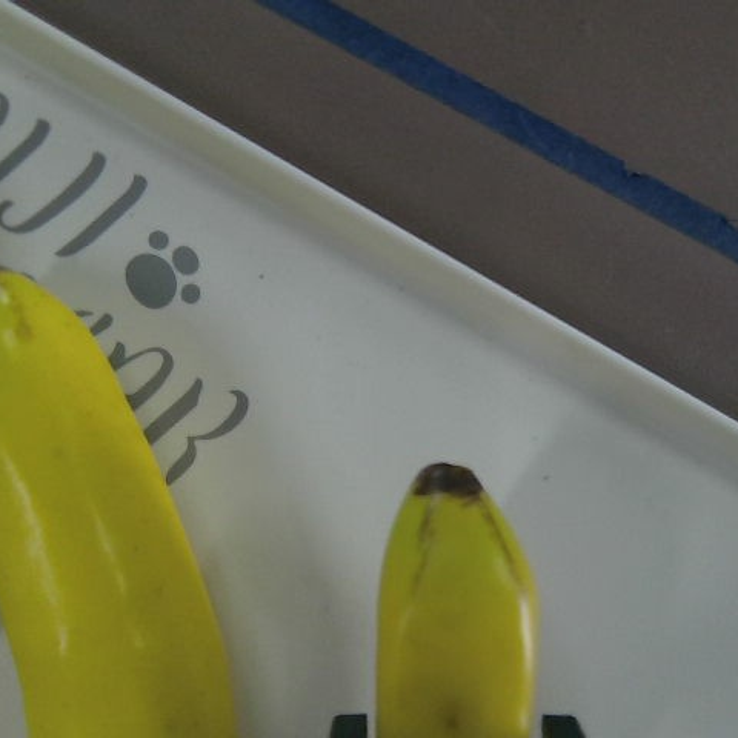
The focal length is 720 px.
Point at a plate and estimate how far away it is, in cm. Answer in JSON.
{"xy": [305, 354], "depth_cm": 18.5}
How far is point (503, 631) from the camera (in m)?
0.128
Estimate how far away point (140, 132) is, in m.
0.184
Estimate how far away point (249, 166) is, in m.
0.182
